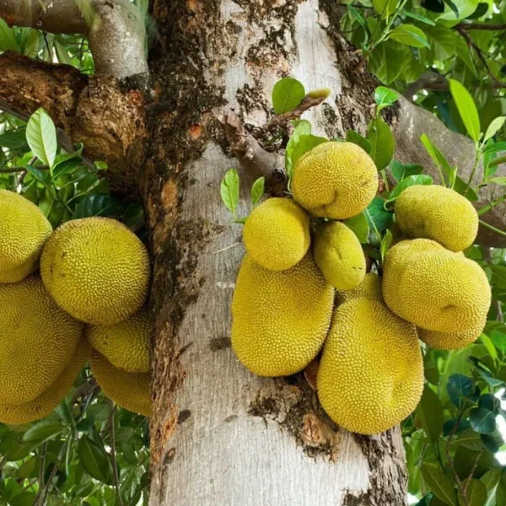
the cluster of jackfruit located at (x=350, y=301) distance to camera:
2.45 m
depth of the twig located at (x=289, y=115):
2.58 m
the green leaf located at (x=465, y=109) camera distance:
2.80 m
foreground pick, pixel (x=171, y=389) vs pixel (x=179, y=148):
pixel (x=171, y=389)
camera distance difference pixel (x=110, y=105) vs pixel (x=174, y=376):
0.59 m
range to the jackfruit located at (x=369, y=368):
2.31 m
